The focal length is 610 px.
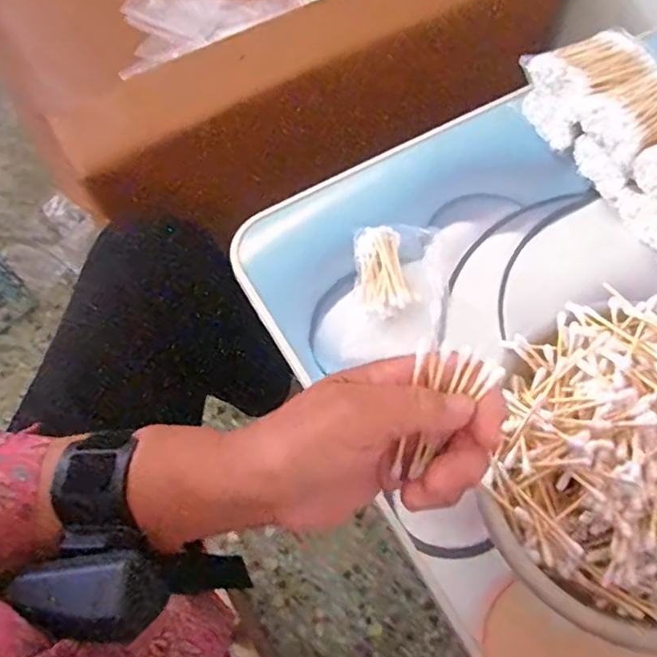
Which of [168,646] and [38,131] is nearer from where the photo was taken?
[168,646]

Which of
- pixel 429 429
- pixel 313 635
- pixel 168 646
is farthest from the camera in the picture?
pixel 313 635

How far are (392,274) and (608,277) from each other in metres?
0.164

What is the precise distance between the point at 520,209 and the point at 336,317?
17.5 centimetres

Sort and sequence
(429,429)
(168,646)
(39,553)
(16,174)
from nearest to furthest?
(429,429) → (39,553) → (168,646) → (16,174)

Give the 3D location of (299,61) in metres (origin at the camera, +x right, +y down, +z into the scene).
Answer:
(-0.030, -0.299, 0.701)

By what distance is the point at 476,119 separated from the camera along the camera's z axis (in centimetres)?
53.0

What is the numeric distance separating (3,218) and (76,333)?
2.965 feet

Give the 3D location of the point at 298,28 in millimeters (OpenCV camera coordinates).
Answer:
(-30, -330, 692)

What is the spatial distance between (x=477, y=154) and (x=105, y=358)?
37.1 cm

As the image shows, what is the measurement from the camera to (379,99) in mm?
615

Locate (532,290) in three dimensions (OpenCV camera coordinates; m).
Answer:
(0.154, -0.028, 0.448)

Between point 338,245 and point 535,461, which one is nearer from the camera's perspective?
point 535,461

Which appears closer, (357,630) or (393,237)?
(393,237)

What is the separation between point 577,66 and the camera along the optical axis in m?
0.472

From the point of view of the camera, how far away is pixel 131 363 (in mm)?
559

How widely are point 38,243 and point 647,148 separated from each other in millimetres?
1028

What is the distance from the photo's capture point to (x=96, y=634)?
0.879 ft

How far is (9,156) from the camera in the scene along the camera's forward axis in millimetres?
1385

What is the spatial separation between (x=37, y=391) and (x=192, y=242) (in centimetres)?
18.8

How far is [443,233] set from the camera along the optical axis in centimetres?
47.6

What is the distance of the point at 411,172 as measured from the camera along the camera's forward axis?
0.502 m

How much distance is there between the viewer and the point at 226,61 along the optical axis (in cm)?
67.5
